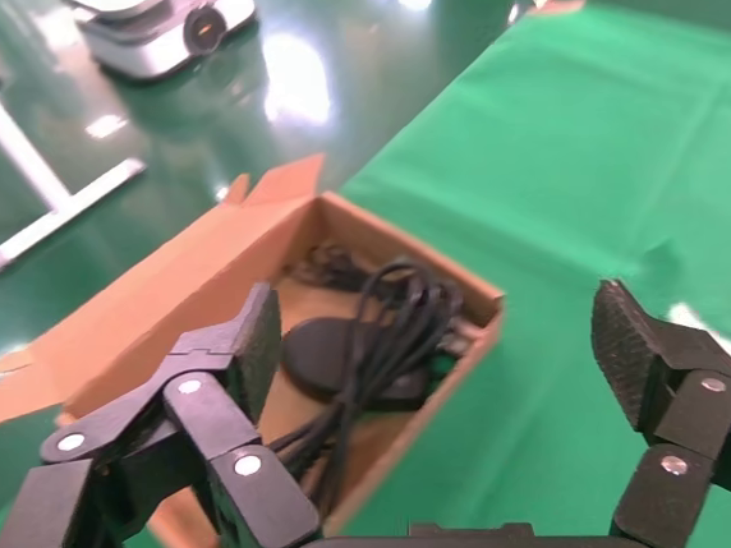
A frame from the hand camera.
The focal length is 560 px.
What's the z-distance of the surface at [84, 376] from the camera? I need it in inches. Answer in a sentence. Answer: The depth is 15.2 inches.
What's the z-distance of the surface at [689, 84] from the camera? I need it in inches. Answer in a sentence. Answer: The depth is 21.7 inches.
What's the z-distance of the surface at [375, 325] from the camera? I need it in inches. Answer in a sentence. Answer: The depth is 15.7 inches.
What's the z-distance of the surface at [679, 236] from the camera? I need it in inches. Answer in a sentence. Answer: The depth is 17.4 inches.
What's the z-distance of the surface at [382, 281] from the camera? I need it in inches. Answer in a sentence. Answer: The depth is 16.5 inches.
What's the z-distance of the surface at [509, 312] from the camera? I need it in inches. Answer in a sentence. Answer: The depth is 16.6 inches.
I'd like the distance from the camera to the surface at [700, 277]. I need it in inches. Answer in a sentence. Answer: The camera is 16.5 inches from the surface at [700, 277].
